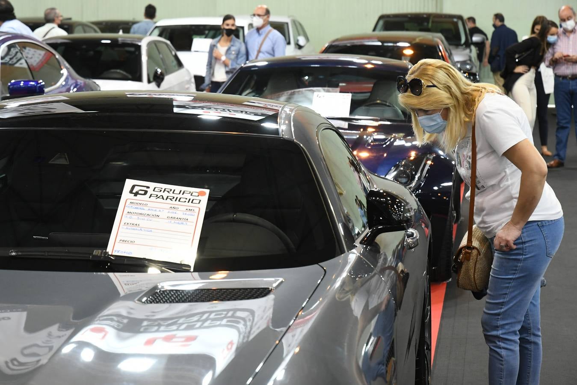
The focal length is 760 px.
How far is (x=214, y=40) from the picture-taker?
1027 cm

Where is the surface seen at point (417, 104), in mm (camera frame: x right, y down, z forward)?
(495, -338, 2922)

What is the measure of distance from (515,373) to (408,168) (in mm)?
1996

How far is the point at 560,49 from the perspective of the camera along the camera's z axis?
30.2 feet

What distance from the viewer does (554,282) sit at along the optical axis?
544 cm

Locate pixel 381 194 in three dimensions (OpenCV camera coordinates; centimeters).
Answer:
(33, 1, 270)

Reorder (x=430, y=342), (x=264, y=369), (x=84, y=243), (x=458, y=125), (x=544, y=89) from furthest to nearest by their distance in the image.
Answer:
(x=544, y=89), (x=430, y=342), (x=458, y=125), (x=84, y=243), (x=264, y=369)

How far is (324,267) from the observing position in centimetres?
230

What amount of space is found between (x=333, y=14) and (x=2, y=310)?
19.1m

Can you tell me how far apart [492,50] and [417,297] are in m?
13.0

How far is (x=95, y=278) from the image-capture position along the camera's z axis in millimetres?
2229

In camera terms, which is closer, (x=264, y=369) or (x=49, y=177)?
(x=264, y=369)

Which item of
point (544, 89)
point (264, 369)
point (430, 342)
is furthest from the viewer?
point (544, 89)

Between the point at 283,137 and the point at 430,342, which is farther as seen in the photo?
the point at 430,342

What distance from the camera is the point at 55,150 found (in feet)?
8.96

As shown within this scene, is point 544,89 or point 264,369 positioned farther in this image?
point 544,89

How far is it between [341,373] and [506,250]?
1.25m

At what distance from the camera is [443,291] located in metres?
5.21

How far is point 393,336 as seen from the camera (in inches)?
90.4

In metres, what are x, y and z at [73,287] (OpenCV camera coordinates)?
(-0.61, 0.27, 2.16)

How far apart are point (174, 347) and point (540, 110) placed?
9.25 metres

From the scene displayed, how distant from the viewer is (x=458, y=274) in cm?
318

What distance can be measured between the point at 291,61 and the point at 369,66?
25.2 inches
